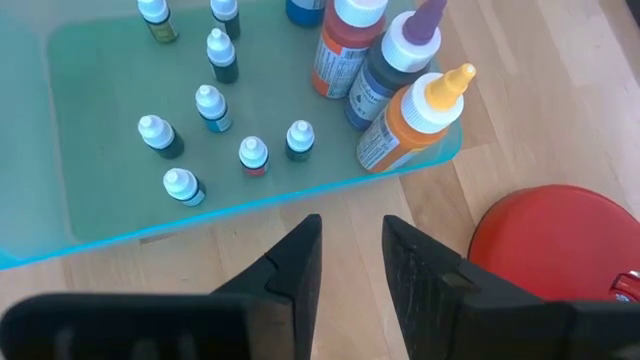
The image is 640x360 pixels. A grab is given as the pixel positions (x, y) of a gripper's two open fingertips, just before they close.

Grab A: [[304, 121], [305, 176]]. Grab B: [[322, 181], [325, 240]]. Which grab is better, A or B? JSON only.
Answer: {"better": "A", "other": "misses"}

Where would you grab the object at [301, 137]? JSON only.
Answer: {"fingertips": [[282, 125], [314, 169]]}

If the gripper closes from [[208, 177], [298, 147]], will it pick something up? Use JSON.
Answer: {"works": false, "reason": "blocked"}

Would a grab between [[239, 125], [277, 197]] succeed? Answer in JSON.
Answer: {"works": true}

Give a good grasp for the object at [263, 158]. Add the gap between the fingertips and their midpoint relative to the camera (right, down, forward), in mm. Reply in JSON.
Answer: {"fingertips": [[227, 162], [283, 162]], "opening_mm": 38, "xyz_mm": [-43, -12, 221]}

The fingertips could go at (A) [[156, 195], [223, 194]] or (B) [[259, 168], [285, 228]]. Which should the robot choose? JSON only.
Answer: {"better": "A", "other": "misses"}

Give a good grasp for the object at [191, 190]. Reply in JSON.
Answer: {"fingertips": [[171, 216], [209, 167]]}

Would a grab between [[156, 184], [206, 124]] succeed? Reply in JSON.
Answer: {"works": false, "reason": "blocked"}

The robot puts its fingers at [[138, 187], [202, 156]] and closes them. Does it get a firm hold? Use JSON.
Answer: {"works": false, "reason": "slips"}

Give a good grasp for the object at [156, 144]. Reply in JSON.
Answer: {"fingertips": [[143, 163], [190, 124]]}

